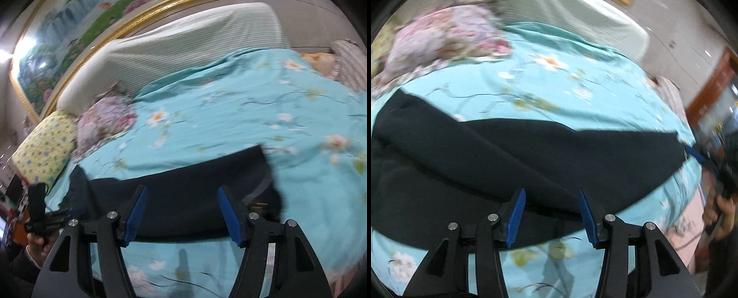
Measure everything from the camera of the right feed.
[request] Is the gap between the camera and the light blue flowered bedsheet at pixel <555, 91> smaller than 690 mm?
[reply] Yes.
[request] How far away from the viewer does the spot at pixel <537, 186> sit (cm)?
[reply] 14.8 cm.
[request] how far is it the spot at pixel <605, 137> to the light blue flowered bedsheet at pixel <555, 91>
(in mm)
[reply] 149 mm.
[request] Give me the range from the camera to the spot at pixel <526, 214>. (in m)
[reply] 0.142 m.
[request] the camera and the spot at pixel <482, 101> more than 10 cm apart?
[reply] Yes.
